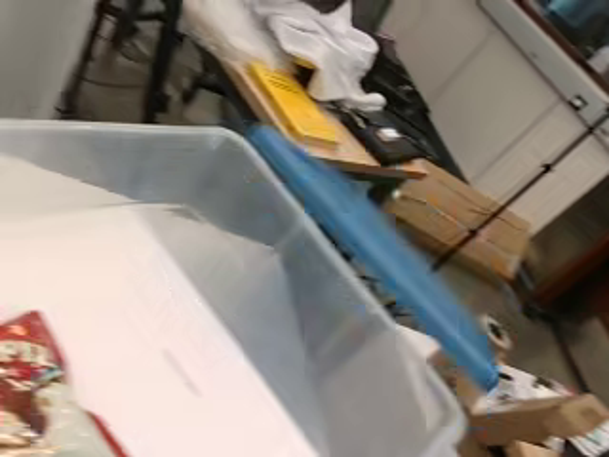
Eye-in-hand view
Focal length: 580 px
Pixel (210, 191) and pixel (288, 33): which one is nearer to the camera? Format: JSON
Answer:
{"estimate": "pixel (210, 191)"}
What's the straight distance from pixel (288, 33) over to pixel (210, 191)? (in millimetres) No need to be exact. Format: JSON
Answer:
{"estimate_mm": 761}
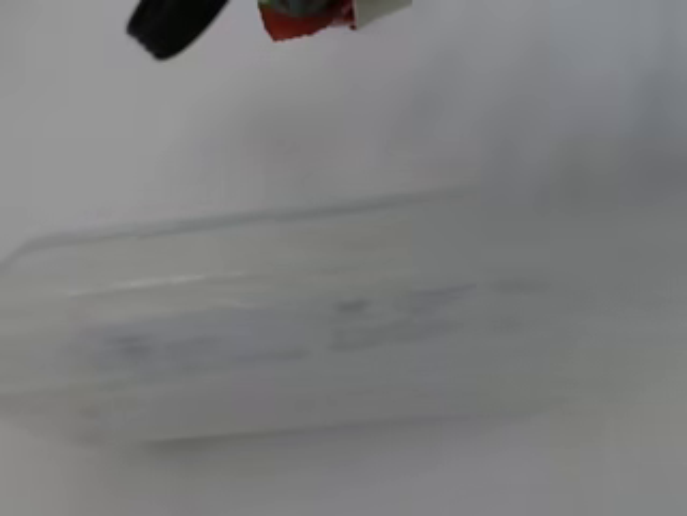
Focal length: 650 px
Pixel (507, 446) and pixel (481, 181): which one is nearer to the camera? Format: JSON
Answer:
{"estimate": "pixel (507, 446)"}
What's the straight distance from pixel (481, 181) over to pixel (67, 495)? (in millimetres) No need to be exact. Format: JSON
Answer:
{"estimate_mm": 258}
